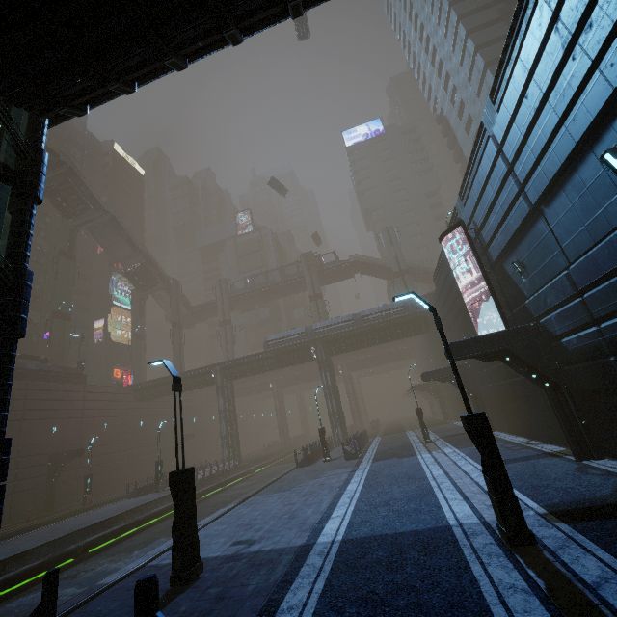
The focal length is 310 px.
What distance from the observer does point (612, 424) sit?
9852mm

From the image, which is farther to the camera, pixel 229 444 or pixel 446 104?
pixel 446 104

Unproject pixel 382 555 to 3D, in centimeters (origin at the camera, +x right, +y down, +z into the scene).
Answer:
(163, 547, 682)

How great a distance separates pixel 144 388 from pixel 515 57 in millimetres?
46239

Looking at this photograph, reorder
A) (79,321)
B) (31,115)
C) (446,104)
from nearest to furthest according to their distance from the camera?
(31,115) → (446,104) → (79,321)

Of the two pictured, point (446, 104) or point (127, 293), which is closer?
point (446, 104)

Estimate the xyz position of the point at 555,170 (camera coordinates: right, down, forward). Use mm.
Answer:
(7183, -4018, 8961)

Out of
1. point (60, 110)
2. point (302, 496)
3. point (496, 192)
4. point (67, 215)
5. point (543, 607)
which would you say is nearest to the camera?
point (543, 607)

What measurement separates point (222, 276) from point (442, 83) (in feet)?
191

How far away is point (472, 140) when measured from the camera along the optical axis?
43562 millimetres

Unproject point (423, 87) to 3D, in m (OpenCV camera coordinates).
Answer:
(21.34, -40.99, 57.16)

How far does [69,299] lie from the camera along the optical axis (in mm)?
41250

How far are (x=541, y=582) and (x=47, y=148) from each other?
2071 inches

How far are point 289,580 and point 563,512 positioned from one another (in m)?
6.39

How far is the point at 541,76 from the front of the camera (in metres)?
8.54

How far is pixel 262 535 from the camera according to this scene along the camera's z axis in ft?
32.2

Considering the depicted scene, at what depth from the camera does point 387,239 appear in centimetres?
5003

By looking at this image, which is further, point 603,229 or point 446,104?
point 446,104

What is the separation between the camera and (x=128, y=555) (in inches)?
567

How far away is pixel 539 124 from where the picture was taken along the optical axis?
9117 millimetres

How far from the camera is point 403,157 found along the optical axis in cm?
7100

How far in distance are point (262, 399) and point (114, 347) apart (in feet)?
111

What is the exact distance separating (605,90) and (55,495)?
44760mm
